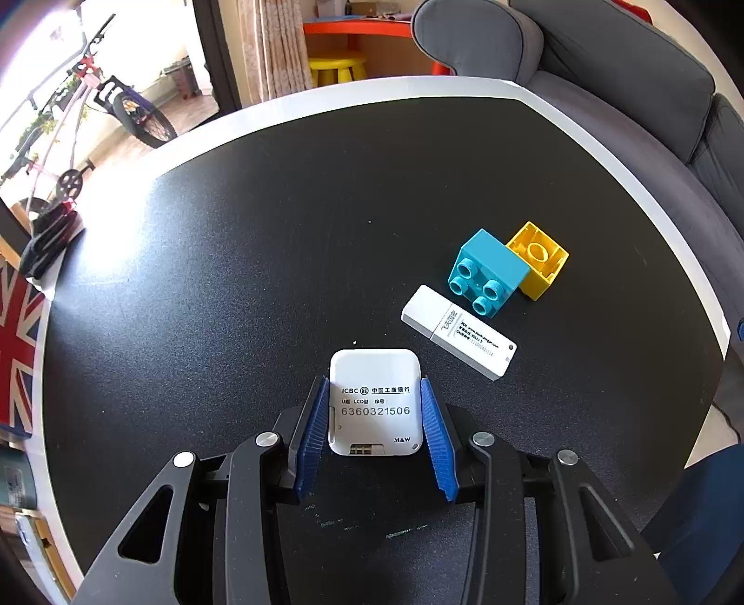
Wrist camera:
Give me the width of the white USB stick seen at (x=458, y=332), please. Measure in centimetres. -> 2.1
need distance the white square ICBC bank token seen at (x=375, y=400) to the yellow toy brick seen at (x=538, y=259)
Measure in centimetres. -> 11.1
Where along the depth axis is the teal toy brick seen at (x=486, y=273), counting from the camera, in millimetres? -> 122
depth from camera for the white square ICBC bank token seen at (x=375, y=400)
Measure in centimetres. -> 11.6
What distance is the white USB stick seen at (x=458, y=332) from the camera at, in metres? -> 0.129
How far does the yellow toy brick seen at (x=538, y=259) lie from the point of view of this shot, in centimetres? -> 13.3
